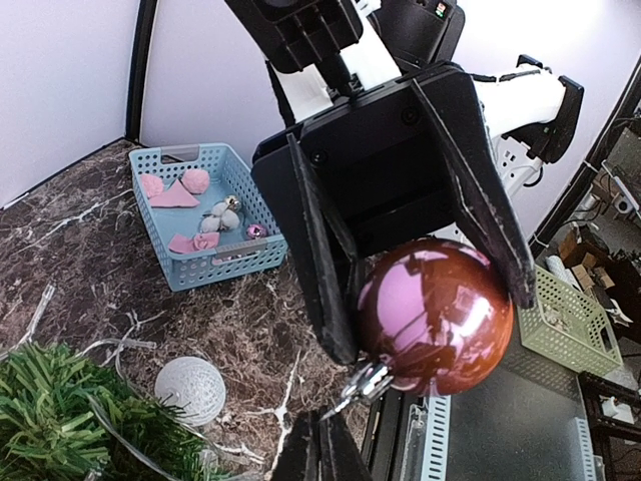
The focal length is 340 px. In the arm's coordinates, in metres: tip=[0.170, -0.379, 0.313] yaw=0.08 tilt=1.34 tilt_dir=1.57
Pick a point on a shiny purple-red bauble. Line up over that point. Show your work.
Shiny purple-red bauble: at (435, 316)
Going straight down, the gripper lands at: (320, 424)
Offset right in the picture ≈ 0.015 m
Offset up in the picture ≈ 0.012 m
Picture right, in the arm's axes = (cos(yaw), sin(yaw)) = (cos(0.08), sin(0.08)) = (0.997, 0.080)
Picture up, in the arm's axes = (-sin(yaw), cos(yaw)) = (-0.080, 0.997)
Move = offset right × picture right + offset up × picture up = 0.015 × (0.997, 0.080) + 0.012 × (-0.080, 0.997) = (0.014, 0.013) m
New position = tip + move = (0.170, -0.379) + (0.014, 0.013) = (0.184, -0.366) m
Length of the move = √(0.014² + 0.013²) = 0.019 m
Lined up before moving (within 0.02 m)? 0.019 < 0.02, so yes
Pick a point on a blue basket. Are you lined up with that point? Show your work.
Blue basket: at (187, 271)
Going straight down, the gripper lands at: (320, 424)
Offset right in the picture ≈ -0.102 m
Offset up in the picture ≈ 0.286 m
Picture right, in the arm's axes = (cos(yaw), sin(yaw)) = (cos(0.08), sin(0.08)) = (0.997, 0.080)
Picture up, in the arm's axes = (-sin(yaw), cos(yaw)) = (-0.080, 0.997)
Move = offset right × picture right + offset up × picture up = -0.102 × (0.997, 0.080) + 0.286 × (-0.080, 0.997) = (-0.125, 0.277) m
New position = tip + move = (0.170, -0.379) + (-0.125, 0.277) = (0.045, -0.102) m
Length of the move = √((-0.125)² + 0.277²) = 0.304 m
Lined up (within 0.02 m)? 0.304 ≥ 0.02, so no
